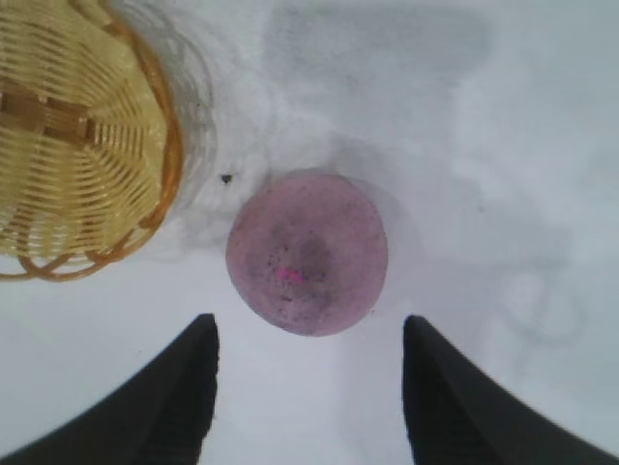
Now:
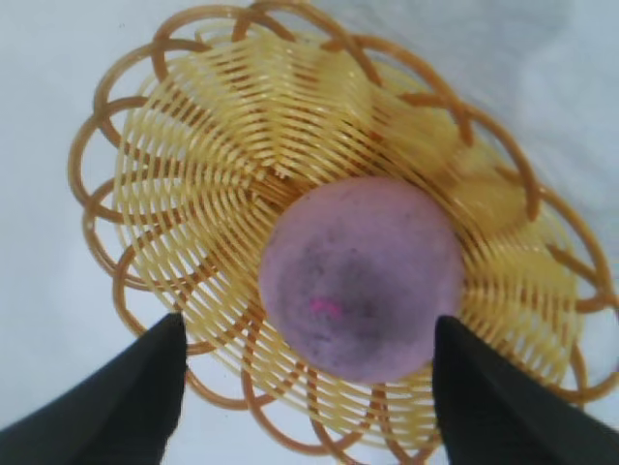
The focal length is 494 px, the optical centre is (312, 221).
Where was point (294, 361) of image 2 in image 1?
[5, 222]
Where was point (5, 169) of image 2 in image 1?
out of view
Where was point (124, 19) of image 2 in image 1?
out of view
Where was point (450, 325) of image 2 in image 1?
on the gripper
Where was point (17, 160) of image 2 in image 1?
out of view
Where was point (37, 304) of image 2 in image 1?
out of view
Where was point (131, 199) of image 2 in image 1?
out of view
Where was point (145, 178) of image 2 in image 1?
out of view
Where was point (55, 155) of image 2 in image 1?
out of view
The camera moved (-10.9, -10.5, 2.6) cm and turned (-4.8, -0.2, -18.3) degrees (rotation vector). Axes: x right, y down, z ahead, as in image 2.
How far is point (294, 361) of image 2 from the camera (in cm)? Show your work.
Same point in image 1: (5, 222)
Lens distortion: small
With the camera's turn undone = (5, 222) rotated by (4.8, 0.2, 18.3) degrees = (26, 84)
Parallax in y = 84 - 361 = -277 px
Pixels from centre = 84 - 221 = -137 px
Depth = (focal length * move down - pixels from centre * move ahead) / parallax = (494 * (-10.5) - (-137) * 2.6) / (-277) = (-5187 - (-356.2)) / (-277) = -4830.8 / (-277) = 17.4 cm
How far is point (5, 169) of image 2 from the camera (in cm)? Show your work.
Same point in image 1: out of view, so can't triangulate
Depth by eye: about 21.0 cm
